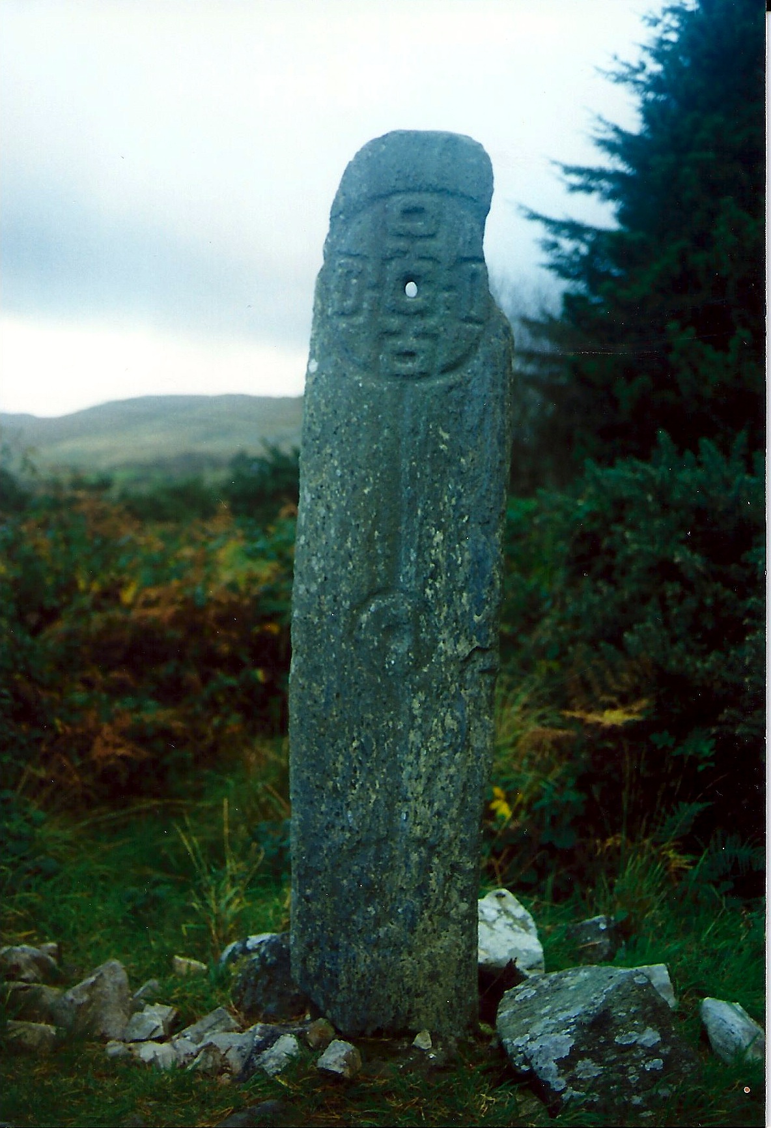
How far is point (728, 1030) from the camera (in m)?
3.053
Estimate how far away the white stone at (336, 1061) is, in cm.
279.5
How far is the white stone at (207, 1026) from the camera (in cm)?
320.3
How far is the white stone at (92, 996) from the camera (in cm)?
335.2
